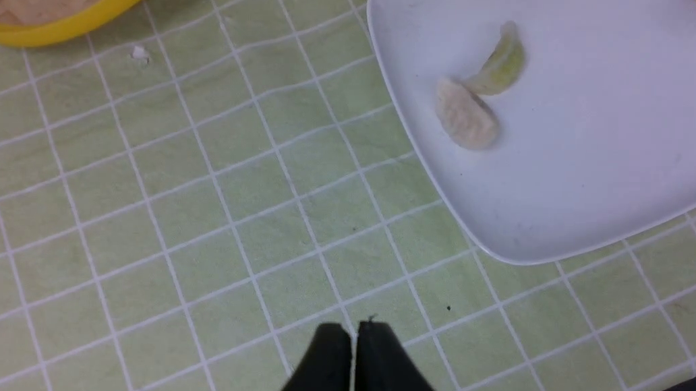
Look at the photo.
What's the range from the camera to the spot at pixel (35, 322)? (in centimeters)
39.4
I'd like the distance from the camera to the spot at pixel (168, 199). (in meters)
0.418
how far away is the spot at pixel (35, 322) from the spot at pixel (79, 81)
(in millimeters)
174
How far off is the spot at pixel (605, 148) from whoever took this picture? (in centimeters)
42.2
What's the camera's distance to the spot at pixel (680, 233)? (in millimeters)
410
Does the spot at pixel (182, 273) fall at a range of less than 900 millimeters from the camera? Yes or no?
yes
